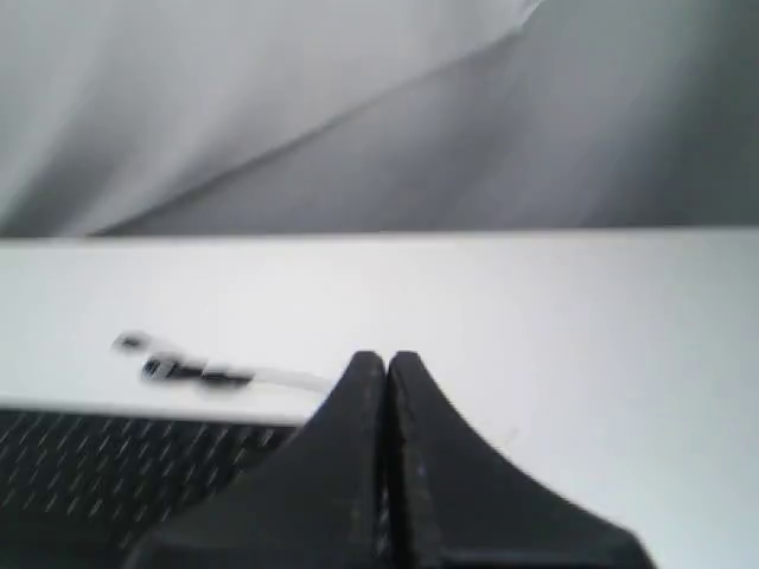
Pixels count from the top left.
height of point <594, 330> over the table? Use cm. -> 0.0 cm
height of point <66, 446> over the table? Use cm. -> 2.1 cm
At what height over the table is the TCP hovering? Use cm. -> 29.0 cm
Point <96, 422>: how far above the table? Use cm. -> 2.2 cm
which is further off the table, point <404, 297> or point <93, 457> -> Point <93, 457>
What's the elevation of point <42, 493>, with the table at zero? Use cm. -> 2.0 cm
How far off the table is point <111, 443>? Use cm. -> 2.1 cm
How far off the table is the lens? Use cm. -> 38.5 cm
